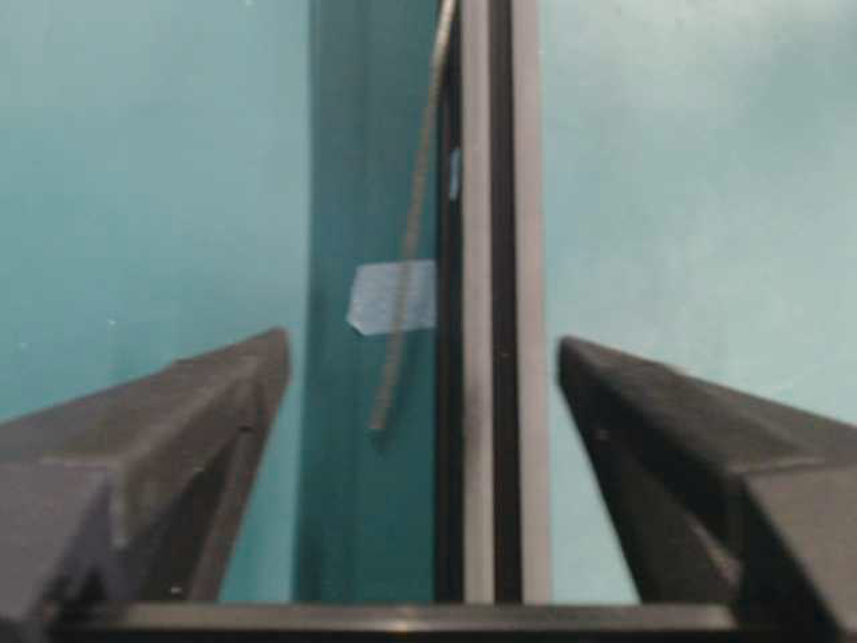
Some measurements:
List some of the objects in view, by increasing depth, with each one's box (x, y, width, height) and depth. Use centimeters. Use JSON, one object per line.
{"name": "pale blue tape piece", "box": [347, 260, 90, 75], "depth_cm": 21.0}
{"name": "thin brown cord", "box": [370, 0, 87, 431], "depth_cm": 21.6}

